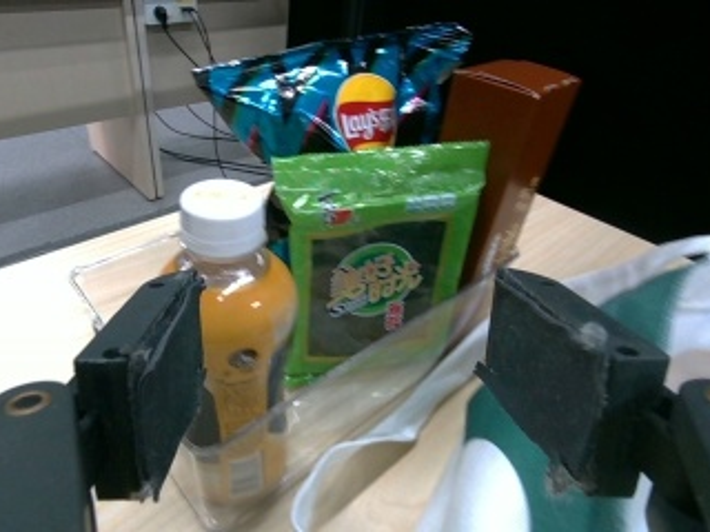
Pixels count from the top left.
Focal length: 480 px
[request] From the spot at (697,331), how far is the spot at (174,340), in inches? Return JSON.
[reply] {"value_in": 11.0}
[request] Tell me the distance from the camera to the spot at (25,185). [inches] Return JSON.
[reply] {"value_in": 65.9}
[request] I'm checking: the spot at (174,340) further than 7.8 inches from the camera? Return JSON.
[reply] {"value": false}
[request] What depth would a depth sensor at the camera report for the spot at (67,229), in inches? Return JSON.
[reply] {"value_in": 58.9}
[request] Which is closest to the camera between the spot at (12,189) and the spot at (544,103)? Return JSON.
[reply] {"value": "spot at (544,103)"}
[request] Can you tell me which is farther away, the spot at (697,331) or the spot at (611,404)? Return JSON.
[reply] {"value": "spot at (697,331)"}
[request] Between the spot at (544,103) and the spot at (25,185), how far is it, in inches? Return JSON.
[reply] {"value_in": 76.9}
